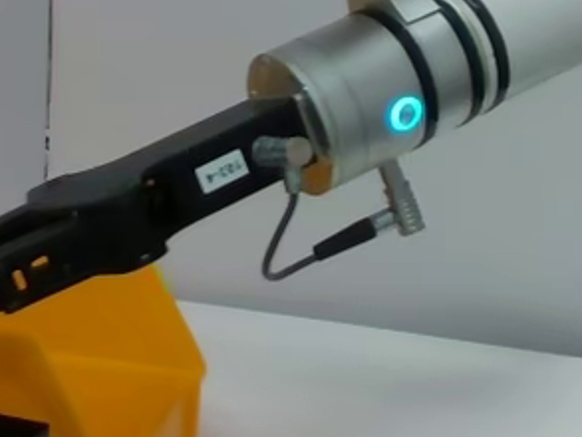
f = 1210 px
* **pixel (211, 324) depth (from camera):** 838 millimetres
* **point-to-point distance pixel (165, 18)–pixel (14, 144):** 138 millimetres
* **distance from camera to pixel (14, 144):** 843 millimetres
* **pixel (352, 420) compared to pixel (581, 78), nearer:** Pixel (352, 420)
